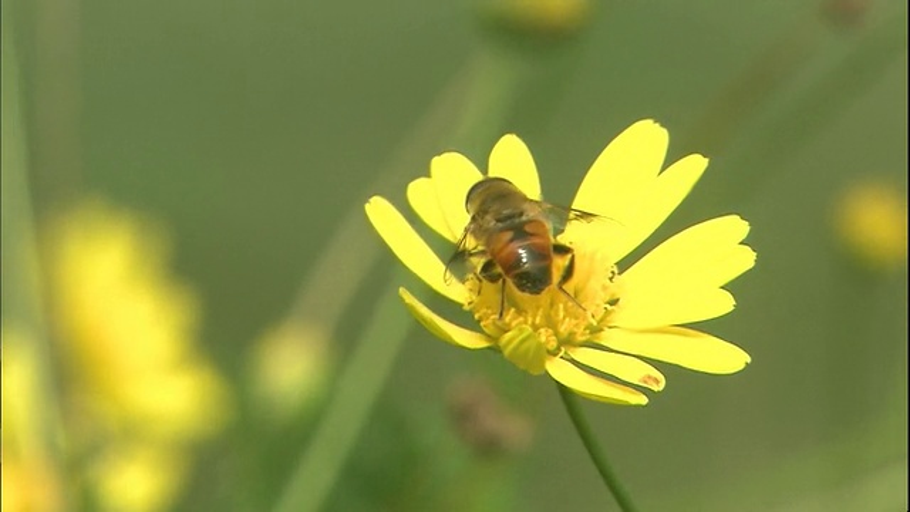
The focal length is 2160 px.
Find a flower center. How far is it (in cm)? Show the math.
Position in the image: (548, 309)
Endpoints: (484, 330), (619, 285)
Size in the image = √((619 - 484)² + (330 - 285)²) = 142 px
Real size ≈ 1.5 cm
Distance from the camera = focal length · real size / size in the image = 2160 · 1.5 / 142 = 22.8 cm
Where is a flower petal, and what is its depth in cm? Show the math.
Position in the image: (678, 349)
Endpoints: (600, 334), (751, 360)
Size in the image = √((751 - 600)² + (360 - 334)²) = 153 px
Real size ≈ 1.4 cm
Distance from the camera = focal length · real size / size in the image = 2160 · 1.4 / 153 = 19.8 cm
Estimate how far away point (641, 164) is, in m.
0.22
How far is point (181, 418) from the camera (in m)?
0.28
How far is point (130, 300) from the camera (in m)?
0.30
